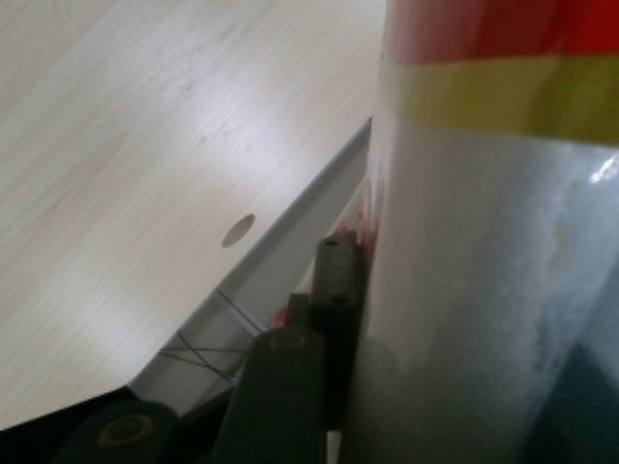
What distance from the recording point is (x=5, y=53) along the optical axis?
202 millimetres

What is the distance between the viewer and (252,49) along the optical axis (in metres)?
0.320

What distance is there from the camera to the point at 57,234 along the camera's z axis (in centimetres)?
33.5

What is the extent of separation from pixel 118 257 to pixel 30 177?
165 mm

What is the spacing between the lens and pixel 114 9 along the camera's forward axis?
22.1 centimetres

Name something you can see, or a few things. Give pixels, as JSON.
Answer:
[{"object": "bag", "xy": [534, 248]}]

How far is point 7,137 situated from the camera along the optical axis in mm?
238

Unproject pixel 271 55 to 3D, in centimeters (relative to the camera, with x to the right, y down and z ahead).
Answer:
(-2.7, -13.0, 34.2)

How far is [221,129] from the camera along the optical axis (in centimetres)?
37.9

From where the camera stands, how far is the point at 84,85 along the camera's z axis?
0.244 meters

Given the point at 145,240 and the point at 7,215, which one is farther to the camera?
the point at 145,240

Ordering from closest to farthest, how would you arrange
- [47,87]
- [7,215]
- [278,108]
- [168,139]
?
[47,87] < [7,215] < [168,139] < [278,108]

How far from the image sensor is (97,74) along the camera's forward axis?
0.804ft

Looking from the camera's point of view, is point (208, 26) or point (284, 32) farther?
point (284, 32)

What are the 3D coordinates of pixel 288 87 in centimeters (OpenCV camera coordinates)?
(-1.7, -12.5, 39.9)

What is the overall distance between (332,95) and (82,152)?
26.7cm

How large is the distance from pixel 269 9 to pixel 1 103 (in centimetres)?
16.3

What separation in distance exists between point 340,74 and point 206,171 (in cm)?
16.2
